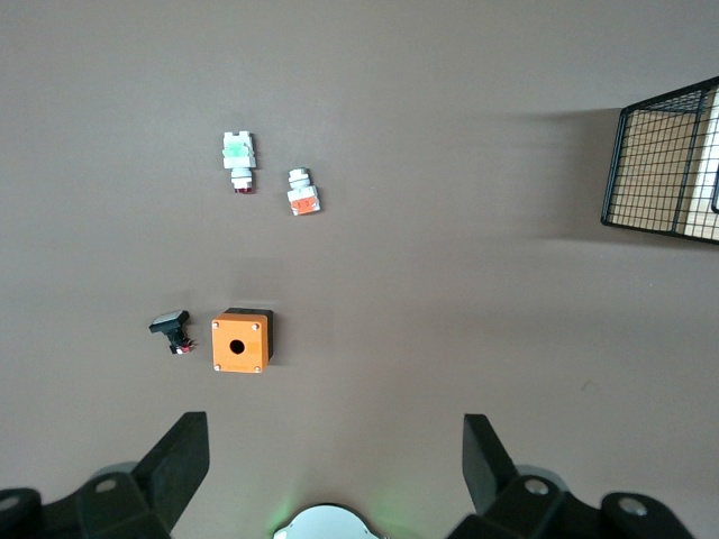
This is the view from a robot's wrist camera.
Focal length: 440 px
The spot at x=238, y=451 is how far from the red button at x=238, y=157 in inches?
18.7
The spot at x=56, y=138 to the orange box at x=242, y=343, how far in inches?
16.0
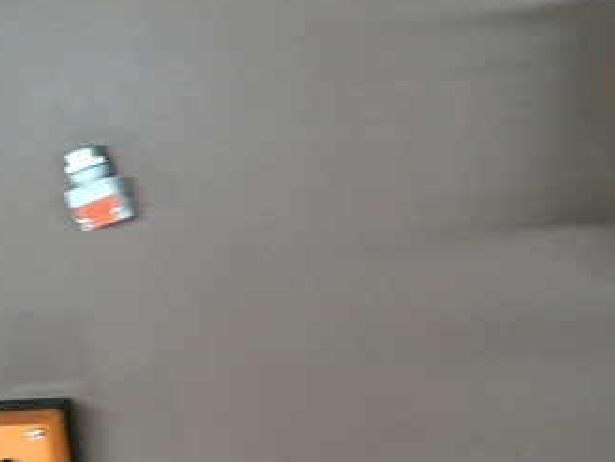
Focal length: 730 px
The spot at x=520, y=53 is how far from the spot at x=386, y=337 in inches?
9.8
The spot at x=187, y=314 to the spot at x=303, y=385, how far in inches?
4.6
